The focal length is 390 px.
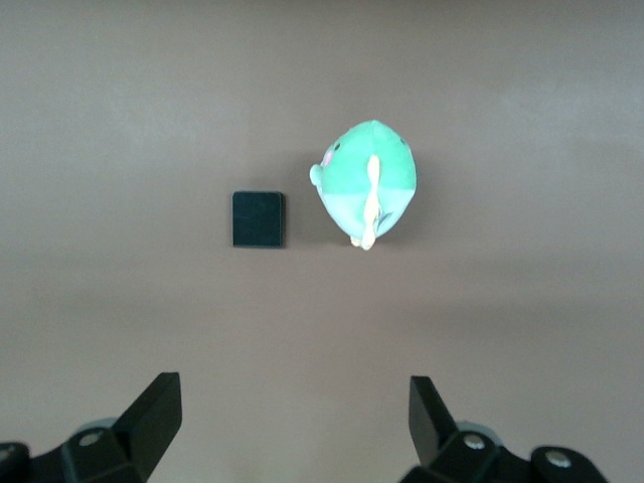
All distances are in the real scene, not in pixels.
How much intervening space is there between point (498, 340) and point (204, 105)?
0.57 m

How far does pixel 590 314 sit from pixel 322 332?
0.41 m

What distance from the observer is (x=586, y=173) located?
55.8cm

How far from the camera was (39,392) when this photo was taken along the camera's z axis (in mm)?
648

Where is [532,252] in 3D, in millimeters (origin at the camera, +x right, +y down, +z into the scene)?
(312, 14, 581)

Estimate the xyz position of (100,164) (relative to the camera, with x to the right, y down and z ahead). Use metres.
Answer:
(-0.335, -0.117, 0.578)

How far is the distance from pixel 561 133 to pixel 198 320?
61.0 centimetres

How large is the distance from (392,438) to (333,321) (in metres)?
0.23

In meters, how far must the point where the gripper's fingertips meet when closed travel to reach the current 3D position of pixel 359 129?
0.31

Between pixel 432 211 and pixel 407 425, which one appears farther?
pixel 407 425

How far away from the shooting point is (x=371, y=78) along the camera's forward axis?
54.5 cm

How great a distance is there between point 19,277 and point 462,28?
76.2 centimetres

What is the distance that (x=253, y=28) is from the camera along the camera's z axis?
1.764ft

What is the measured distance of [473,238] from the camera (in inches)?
22.83

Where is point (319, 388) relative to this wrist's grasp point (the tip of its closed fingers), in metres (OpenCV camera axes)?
(0.003, 0.177, 0.468)

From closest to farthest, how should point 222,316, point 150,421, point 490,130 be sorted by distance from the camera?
point 150,421 → point 490,130 → point 222,316

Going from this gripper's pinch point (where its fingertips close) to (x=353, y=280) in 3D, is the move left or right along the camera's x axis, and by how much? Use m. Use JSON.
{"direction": "right", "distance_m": 0.055}

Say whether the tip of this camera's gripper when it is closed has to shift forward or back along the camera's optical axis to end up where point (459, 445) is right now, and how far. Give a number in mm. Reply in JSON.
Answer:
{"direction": "back", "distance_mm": 60}

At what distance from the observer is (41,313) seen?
622mm

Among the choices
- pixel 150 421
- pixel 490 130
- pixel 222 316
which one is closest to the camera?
pixel 150 421

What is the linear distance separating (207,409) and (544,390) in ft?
1.80

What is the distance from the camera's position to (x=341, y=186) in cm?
40.7

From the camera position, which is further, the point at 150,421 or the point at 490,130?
the point at 490,130

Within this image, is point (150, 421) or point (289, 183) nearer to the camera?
point (150, 421)

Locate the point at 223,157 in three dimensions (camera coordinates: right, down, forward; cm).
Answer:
(-14.8, -12.6, 57.1)

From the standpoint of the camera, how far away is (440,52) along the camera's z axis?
21.10 inches

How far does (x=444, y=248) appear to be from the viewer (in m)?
0.58
